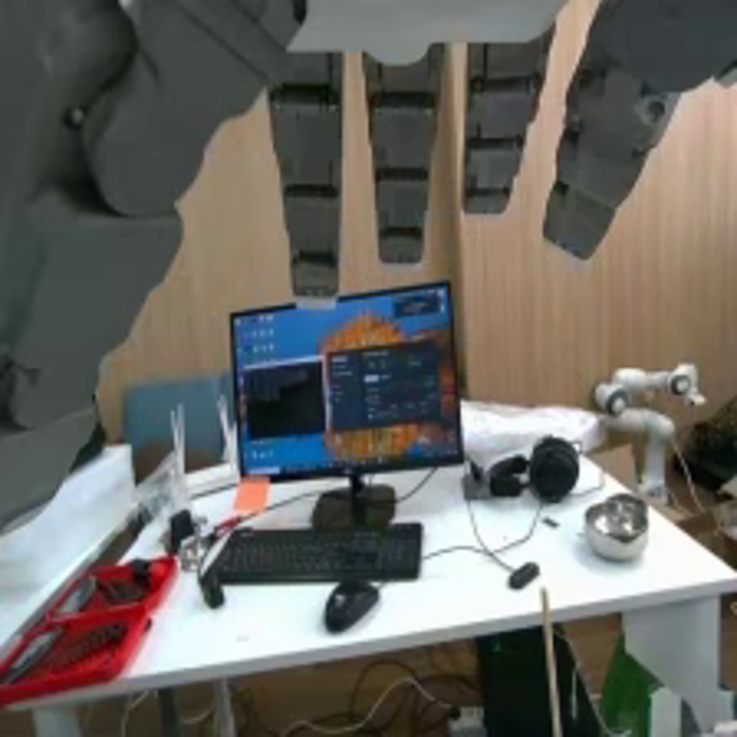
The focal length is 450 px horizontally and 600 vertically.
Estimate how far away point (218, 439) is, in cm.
250.4
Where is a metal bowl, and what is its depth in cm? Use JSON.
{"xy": [616, 524], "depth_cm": 82.3}
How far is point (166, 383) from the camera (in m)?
2.587
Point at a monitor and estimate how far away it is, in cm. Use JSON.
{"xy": [356, 386], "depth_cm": 108.1}
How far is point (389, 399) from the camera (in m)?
1.071
